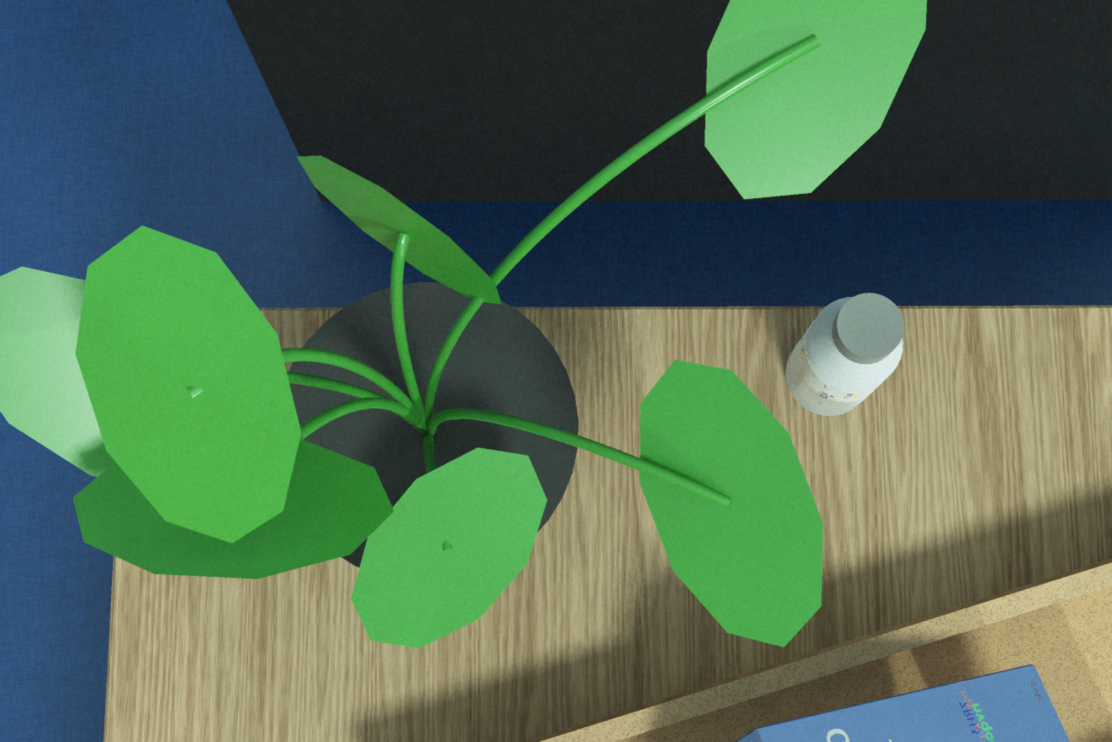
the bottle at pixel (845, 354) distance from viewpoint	694 mm
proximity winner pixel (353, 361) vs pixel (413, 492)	pixel (353, 361)
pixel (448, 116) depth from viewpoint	1324 mm
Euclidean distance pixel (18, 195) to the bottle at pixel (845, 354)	1103 mm
